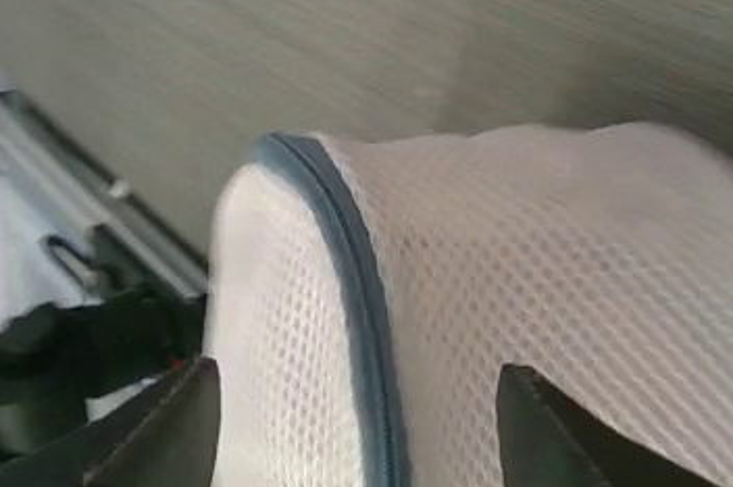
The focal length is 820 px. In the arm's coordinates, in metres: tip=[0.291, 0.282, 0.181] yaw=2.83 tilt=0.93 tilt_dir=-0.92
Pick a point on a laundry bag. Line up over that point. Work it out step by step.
Laundry bag: at (613, 261)
Where the gripper would land: (549, 288)
Gap right in the picture ≈ 0.004 m
Gap up in the picture ≈ 0.002 m
Picture right, in the arm's axes = (cos(yaw), sin(yaw)) = (cos(2.83), sin(2.83)) = (-0.952, 0.307)
Picture up, in the arm's axes = (-sin(yaw), cos(yaw)) = (-0.307, -0.952)
Move = gap right × picture right + gap up × picture up = 0.004 × (-0.952, 0.307) + 0.002 × (-0.307, -0.952) = (-0.004, -0.001) m
New position = tip + move = (0.291, 0.282) + (-0.004, -0.001) = (0.287, 0.281) m
Length of the move = √((-0.004)² + (-0.001)²) = 0.004 m
Lined up already (within 0.02 m)? 0.004 < 0.02, so yes
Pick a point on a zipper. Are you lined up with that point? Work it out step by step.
Zipper: at (298, 161)
Where the gripper would land: (549, 288)
Gap right in the picture ≈ -0.056 m
Gap up in the picture ≈ 0.023 m
Picture right, in the arm's axes = (cos(yaw), sin(yaw)) = (cos(2.83), sin(2.83)) = (-0.952, 0.307)
Picture up, in the arm's axes = (-sin(yaw), cos(yaw)) = (-0.307, -0.952)
Move = gap right × picture right + gap up × picture up = -0.056 × (-0.952, 0.307) + 0.023 × (-0.307, -0.952) = (0.046, -0.039) m
New position = tip + move = (0.291, 0.282) + (0.046, -0.039) = (0.337, 0.243) m
Length of the move = √(0.046² + (-0.039)²) = 0.060 m
Lined up (within 0.02 m)? 0.060 ≥ 0.02, so no
